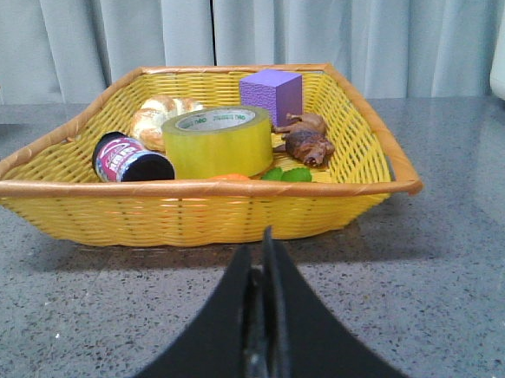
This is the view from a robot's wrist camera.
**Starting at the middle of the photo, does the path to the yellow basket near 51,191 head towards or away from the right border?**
away from

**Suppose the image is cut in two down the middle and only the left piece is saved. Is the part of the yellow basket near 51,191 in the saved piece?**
yes

